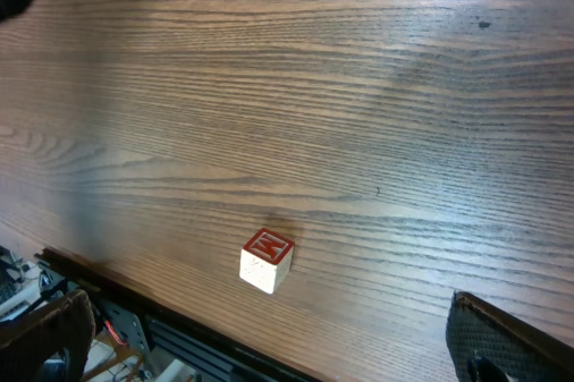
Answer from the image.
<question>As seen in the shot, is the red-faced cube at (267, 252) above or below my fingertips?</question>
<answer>In the shot, the red-faced cube at (267, 252) is above the fingertips.</answer>
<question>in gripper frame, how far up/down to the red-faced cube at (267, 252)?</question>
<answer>The gripper should go 9.1 cm down.</answer>
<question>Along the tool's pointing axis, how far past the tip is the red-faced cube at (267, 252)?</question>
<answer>15.0 cm or so.</answer>
